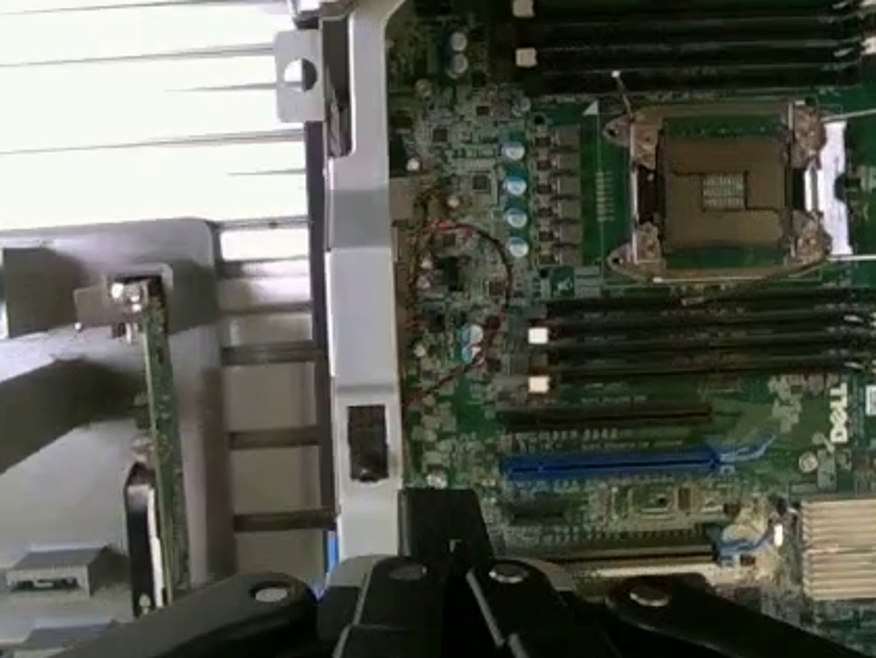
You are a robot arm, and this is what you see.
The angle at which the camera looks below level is 83 deg.
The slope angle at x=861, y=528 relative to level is 2 deg.
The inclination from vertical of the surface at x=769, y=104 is 83 deg.
